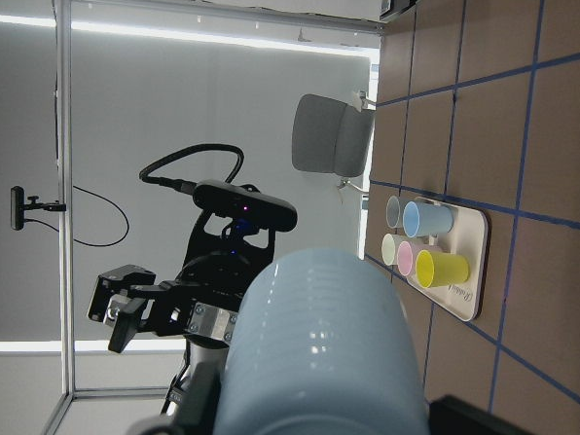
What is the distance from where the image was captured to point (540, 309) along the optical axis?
70.5 centimetres

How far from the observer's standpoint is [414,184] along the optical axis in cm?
115.5

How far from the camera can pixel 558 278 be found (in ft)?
2.20

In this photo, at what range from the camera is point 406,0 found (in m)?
1.24

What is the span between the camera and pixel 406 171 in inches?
47.40

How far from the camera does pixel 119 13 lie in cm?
147.8

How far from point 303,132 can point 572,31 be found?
6.183 feet

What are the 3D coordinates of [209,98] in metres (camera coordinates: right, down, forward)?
(-0.423, -0.626, 2.389)

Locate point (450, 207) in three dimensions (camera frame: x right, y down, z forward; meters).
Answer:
(0.344, -0.021, 0.970)

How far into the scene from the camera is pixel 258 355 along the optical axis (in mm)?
122

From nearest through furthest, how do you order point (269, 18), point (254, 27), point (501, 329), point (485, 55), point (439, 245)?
point (501, 329) → point (485, 55) → point (439, 245) → point (269, 18) → point (254, 27)

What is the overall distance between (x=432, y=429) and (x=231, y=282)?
0.25m

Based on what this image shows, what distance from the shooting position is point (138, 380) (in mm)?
1634

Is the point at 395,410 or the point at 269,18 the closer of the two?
the point at 395,410

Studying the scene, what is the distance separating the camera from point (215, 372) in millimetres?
134

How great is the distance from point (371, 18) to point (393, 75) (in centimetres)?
41.9

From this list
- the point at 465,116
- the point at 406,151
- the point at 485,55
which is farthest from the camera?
the point at 406,151

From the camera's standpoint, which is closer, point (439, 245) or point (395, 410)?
point (395, 410)

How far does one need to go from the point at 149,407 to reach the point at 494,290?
121.8cm

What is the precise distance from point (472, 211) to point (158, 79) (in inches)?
75.11

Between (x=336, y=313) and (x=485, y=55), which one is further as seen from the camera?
(x=485, y=55)

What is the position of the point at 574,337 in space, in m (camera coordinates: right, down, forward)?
(0.404, 0.170, 0.637)

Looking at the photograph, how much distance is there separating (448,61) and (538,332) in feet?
1.99
